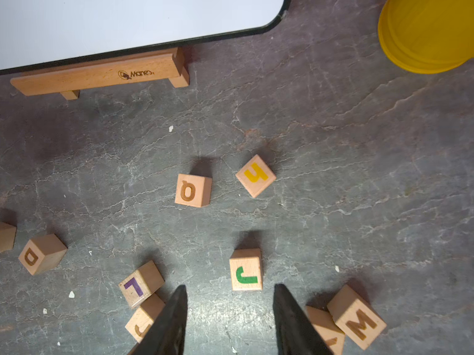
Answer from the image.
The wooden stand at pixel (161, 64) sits 192 mm from the gripper's fingertips.
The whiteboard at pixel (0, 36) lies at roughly 203 mm from the camera.
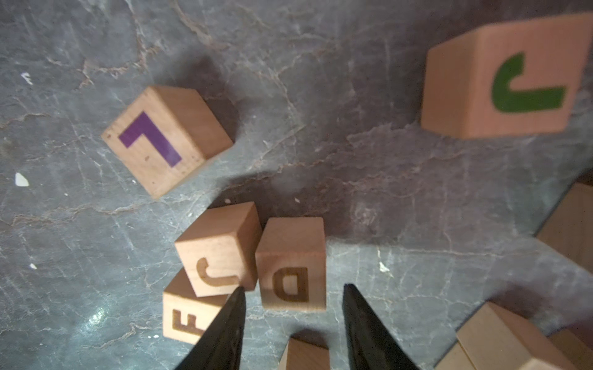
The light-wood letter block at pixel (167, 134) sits 83 mm from the gripper's fingertips.
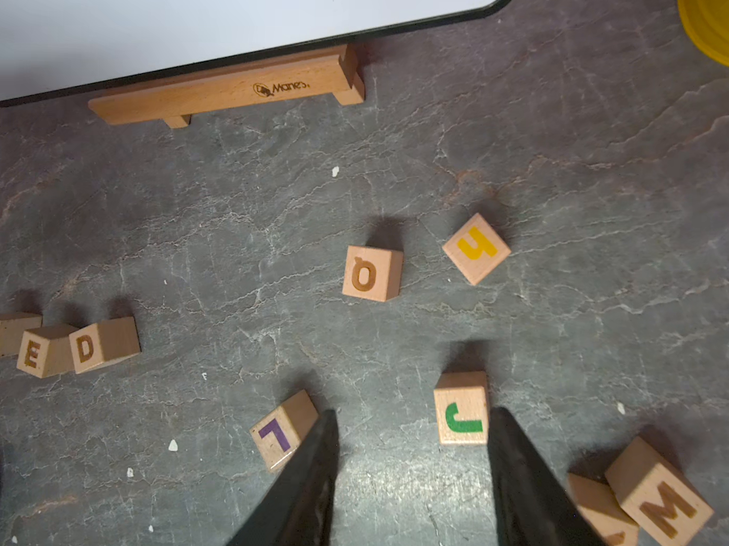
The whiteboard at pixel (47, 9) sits 300 mm from the gripper's fingertips.
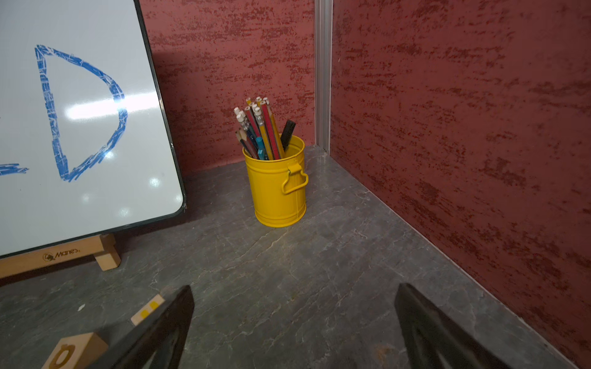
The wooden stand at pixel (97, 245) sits 297 mm from the gripper's fingertips.
